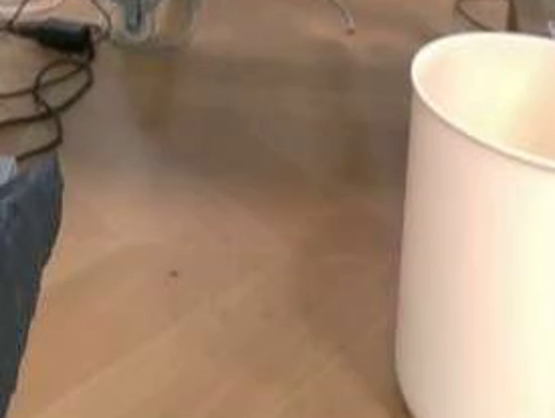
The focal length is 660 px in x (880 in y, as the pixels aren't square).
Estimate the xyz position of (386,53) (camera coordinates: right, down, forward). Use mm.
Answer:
(223, -238, 1327)

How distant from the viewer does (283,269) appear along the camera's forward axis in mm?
792

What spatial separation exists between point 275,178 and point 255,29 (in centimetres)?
51.4

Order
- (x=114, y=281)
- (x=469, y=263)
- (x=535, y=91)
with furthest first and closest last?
(x=114, y=281) → (x=535, y=91) → (x=469, y=263)

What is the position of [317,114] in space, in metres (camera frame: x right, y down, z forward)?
(0.069, -0.122, 1.109)

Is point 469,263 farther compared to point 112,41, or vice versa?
point 112,41

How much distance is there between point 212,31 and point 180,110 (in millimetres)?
315

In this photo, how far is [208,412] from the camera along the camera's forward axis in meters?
0.628

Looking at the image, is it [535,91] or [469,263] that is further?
[535,91]

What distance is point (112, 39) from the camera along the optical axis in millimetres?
1292

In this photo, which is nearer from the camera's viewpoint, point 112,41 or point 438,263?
point 438,263

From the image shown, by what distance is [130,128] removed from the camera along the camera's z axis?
1.027m

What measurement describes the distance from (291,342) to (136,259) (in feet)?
0.695

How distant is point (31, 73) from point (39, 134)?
0.200 m

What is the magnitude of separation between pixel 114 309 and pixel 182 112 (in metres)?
0.419

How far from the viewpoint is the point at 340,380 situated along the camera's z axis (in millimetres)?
669

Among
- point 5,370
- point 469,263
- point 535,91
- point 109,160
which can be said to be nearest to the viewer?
point 5,370

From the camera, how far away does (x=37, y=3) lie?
4.641ft

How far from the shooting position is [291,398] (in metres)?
0.648

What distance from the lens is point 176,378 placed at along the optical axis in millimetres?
656

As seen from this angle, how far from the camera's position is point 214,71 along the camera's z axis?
1.208 m

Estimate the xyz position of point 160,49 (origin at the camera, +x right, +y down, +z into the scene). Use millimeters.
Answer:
(-230, -236, 1278)

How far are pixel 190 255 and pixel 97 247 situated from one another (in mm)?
114
